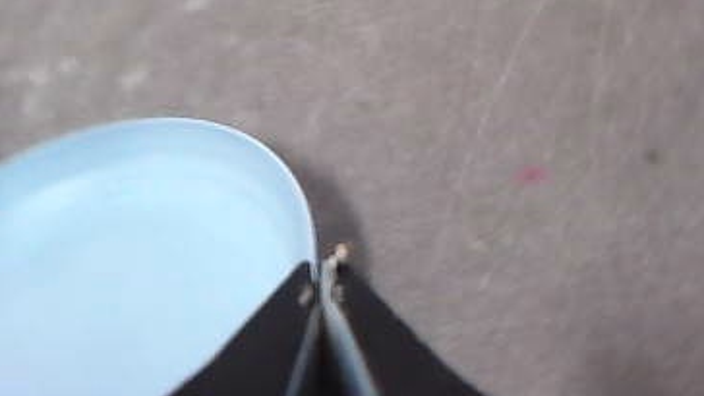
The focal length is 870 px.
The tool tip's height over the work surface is 10.7 cm.
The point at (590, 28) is 0.0 cm above the work surface.
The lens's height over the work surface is 20.4 cm.
